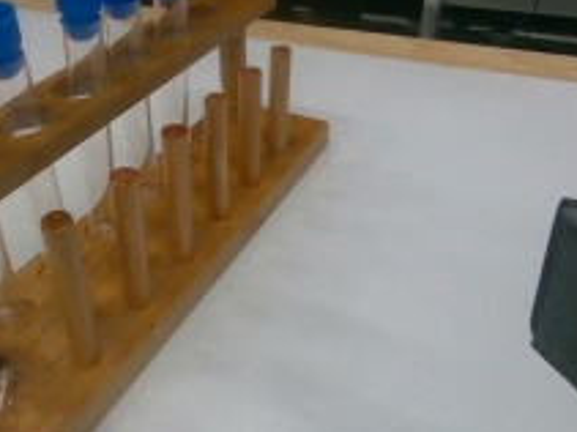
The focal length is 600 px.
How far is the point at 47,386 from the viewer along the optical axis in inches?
7.36

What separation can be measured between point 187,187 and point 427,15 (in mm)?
1635

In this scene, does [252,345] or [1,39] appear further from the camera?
[252,345]

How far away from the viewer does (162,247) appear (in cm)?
24.7

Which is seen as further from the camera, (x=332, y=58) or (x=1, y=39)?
(x=332, y=58)

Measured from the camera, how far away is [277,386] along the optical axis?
21.1 centimetres

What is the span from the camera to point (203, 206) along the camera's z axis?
0.883 feet

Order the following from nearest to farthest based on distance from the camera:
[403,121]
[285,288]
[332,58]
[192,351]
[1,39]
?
[1,39]
[192,351]
[285,288]
[403,121]
[332,58]

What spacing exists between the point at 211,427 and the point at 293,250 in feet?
0.315

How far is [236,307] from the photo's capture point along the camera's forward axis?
0.793ft

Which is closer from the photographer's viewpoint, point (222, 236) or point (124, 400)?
point (124, 400)

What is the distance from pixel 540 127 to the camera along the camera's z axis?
36.5cm

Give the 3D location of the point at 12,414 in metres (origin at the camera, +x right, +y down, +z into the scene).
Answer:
(-0.087, 0.063, 0.178)

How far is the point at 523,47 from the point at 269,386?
2.076 m

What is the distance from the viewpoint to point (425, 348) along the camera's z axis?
22.8 cm

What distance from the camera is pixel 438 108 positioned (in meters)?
0.385

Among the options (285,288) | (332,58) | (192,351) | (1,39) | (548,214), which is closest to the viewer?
(1,39)

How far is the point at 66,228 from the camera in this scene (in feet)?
0.539

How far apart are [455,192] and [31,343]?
0.211 metres

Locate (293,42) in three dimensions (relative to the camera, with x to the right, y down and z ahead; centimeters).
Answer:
(0.3, -15.3, 52.4)

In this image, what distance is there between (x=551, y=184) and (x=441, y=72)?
140 millimetres

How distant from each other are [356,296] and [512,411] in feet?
0.219

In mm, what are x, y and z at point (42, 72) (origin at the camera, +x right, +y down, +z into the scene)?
(-189, -110, 428)
